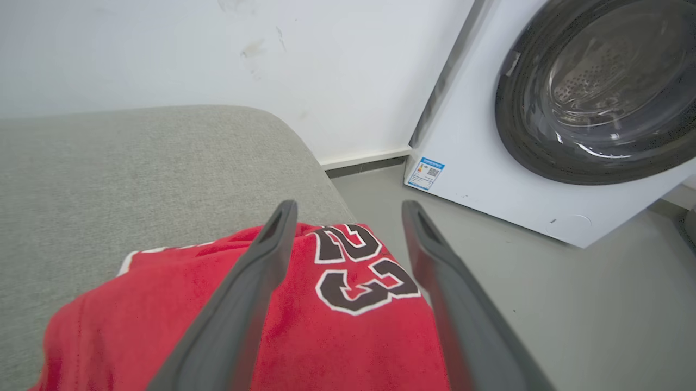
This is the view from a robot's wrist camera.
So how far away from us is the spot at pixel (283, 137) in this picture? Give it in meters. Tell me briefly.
About 0.355 meters.

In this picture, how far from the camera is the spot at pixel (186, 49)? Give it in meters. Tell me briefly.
Maybe 0.418 meters.

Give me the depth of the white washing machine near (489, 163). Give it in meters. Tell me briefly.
The camera is 0.763 meters from the white washing machine near (489, 163).

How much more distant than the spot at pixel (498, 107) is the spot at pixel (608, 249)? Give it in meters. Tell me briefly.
0.299 meters, approximately.

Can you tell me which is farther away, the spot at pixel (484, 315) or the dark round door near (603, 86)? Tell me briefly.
My answer is the dark round door near (603, 86).

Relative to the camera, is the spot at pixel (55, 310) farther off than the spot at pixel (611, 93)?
no

